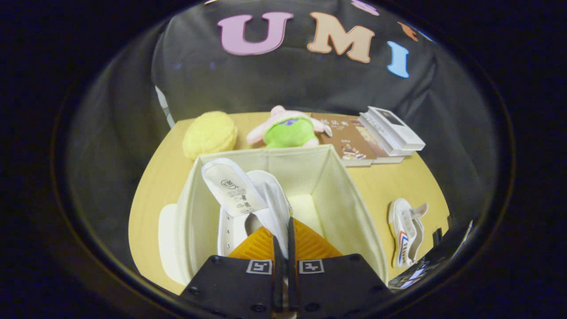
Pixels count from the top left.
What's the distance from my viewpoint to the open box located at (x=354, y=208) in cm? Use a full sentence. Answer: The scene depth at the open box located at (x=354, y=208) is 16.0cm.
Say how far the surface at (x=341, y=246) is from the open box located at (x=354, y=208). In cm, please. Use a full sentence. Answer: The straight-line distance between the surface at (x=341, y=246) and the open box located at (x=354, y=208) is 8.6cm.
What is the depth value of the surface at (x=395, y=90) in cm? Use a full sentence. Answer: The range from the camera to the surface at (x=395, y=90) is 58.1cm.
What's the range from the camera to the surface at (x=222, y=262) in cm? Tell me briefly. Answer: The camera is separated from the surface at (x=222, y=262) by 6.1cm.
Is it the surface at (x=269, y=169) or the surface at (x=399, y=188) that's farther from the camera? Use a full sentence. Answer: Of the pair the surface at (x=269, y=169) and the surface at (x=399, y=188), the one farther out is the surface at (x=399, y=188).
